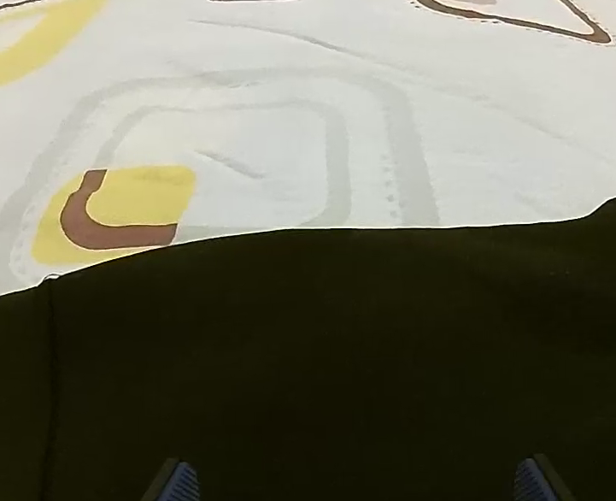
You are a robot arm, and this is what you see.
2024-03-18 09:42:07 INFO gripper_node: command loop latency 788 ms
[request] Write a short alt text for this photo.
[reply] A dark piece of cloth lies over a white sheet printed with yellow, brown and grey shapes.
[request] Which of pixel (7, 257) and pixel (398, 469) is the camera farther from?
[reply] pixel (7, 257)
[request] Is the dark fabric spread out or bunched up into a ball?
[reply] Spread out
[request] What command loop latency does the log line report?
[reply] The log line reports a command loop latency of 788 ms.
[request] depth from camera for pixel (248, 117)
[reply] 32.4 cm
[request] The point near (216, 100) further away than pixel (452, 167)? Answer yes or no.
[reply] yes
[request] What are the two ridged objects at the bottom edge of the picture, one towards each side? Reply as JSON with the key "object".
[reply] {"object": "gripper fingertips"}
